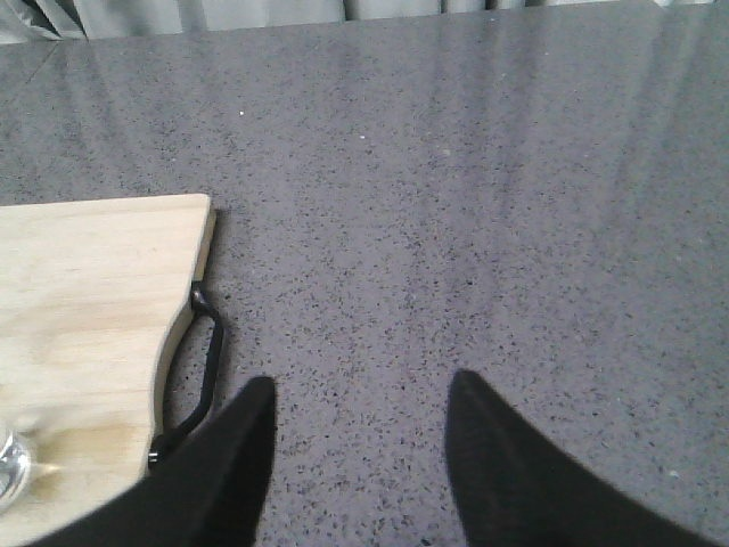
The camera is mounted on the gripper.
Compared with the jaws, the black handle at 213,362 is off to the left.
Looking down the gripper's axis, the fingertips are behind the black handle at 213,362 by 0.15m.
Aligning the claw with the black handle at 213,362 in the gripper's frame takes 0.08m left and 0.08m down.
